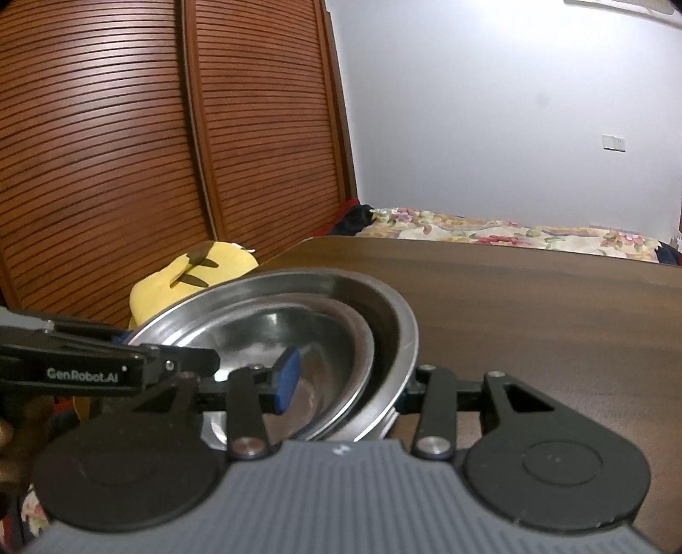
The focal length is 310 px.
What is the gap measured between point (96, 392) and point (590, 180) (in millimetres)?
2212

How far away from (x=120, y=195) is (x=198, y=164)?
0.249 m

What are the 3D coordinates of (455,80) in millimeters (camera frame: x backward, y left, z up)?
(-1641, -724, 1282)

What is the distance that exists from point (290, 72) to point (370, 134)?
1.231 m

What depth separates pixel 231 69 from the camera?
0.794 meters

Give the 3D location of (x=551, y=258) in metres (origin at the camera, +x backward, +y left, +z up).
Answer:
(-0.343, -0.269, 0.028)

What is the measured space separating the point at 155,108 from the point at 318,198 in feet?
2.477

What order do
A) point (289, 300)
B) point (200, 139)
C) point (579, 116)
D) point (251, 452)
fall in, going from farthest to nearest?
point (579, 116) > point (200, 139) > point (289, 300) > point (251, 452)

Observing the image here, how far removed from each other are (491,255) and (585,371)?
232mm

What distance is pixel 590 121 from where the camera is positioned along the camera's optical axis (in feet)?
4.167

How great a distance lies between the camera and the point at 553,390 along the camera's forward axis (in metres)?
0.166

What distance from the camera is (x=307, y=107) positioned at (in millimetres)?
1128

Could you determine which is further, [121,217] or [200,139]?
[200,139]

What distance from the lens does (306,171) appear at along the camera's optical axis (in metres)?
1.185

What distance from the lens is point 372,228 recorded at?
1.306m

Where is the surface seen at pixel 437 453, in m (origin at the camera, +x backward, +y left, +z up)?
(-0.053, -0.018, -0.034)

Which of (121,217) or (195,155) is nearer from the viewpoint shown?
(121,217)

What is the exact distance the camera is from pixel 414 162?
205.4 cm

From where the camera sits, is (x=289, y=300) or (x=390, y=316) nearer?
(x=390, y=316)

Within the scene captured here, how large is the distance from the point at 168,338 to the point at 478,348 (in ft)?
0.740

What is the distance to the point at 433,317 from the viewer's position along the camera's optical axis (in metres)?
0.275

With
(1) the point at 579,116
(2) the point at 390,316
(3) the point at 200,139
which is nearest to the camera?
(2) the point at 390,316

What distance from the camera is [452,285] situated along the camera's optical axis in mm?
324
